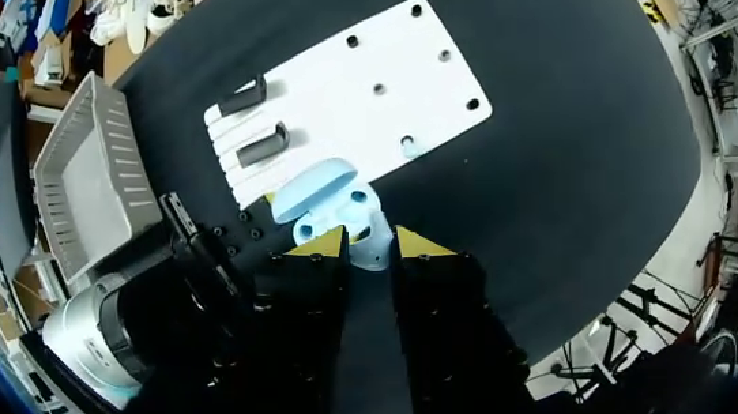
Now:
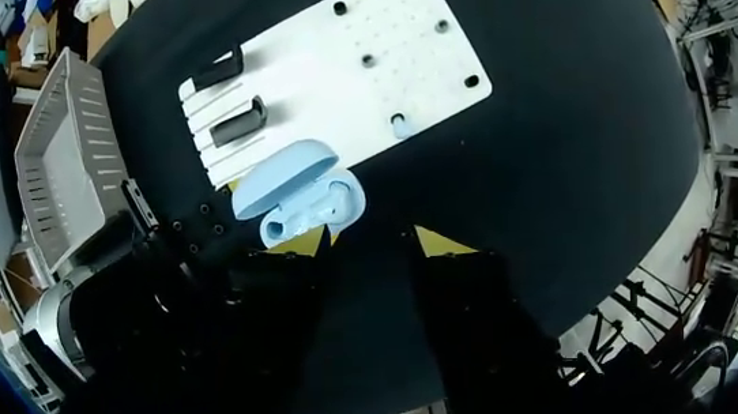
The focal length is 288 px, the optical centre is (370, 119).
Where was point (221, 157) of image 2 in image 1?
[246, 176]
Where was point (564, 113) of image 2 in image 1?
[561, 129]
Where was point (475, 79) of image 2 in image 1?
[476, 102]
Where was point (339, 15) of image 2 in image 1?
[352, 48]
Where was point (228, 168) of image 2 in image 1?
[253, 186]
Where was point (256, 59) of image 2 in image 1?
[277, 88]
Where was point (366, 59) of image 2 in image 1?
[378, 87]
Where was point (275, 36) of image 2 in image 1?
[294, 66]
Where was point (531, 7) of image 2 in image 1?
[527, 31]
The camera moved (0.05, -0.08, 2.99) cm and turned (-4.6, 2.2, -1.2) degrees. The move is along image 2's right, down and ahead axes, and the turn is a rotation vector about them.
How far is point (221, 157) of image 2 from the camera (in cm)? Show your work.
In image 1: (246, 176)
Lens distortion: too large to triangulate
Estimated depth ~ 26.6 cm
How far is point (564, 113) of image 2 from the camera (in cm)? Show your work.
In image 1: (561, 129)
Lens distortion: too large to triangulate
Estimated depth ~ 27.0 cm
